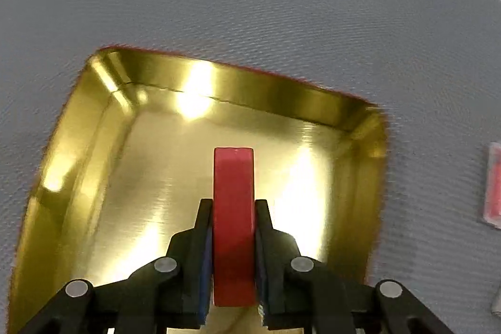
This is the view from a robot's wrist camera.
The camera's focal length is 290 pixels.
What distance separates the red block at (x=232, y=163) from the camera in inches? Just the number.
4.4
Quick check: width of the red block at (x=232, y=163) in inches? Just the number.
0.6
